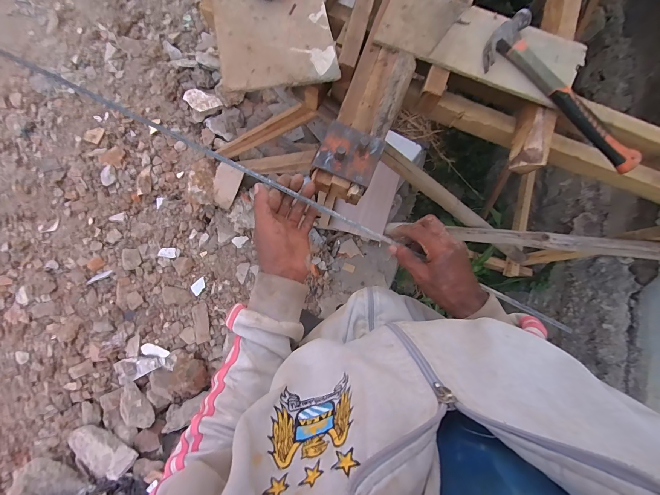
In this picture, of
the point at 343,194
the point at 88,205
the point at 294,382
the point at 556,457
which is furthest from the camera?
the point at 88,205

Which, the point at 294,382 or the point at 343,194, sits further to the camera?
the point at 343,194

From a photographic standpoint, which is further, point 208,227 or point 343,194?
point 208,227

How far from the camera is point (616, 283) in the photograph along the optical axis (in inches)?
45.01

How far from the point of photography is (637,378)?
101.3 cm

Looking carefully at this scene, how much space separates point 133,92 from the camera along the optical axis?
1.571 meters

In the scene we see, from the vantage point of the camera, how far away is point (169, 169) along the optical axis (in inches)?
58.96

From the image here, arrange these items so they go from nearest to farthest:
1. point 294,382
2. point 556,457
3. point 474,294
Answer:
point 556,457, point 294,382, point 474,294

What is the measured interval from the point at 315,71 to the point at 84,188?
5.101 ft

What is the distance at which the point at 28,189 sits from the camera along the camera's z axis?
1.463 meters

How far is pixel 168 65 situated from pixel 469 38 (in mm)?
1657

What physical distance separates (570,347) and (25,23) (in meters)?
3.198

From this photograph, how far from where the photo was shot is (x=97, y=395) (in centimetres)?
126.7

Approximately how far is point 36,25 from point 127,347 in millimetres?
1891

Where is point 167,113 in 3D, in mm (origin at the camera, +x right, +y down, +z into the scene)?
(-864, -708, 1545)

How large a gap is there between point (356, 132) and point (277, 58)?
192 mm

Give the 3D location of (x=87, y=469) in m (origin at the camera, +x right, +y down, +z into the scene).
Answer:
(-1.001, 0.915, 1.201)

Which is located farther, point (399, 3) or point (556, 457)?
point (399, 3)

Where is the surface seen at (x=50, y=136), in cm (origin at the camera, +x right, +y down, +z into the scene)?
(-145.1, -57.6, 151.4)

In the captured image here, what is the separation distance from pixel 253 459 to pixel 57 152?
2003 mm

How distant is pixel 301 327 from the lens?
380 millimetres

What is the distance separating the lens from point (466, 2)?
55.0 cm

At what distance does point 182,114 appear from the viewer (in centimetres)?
155.1
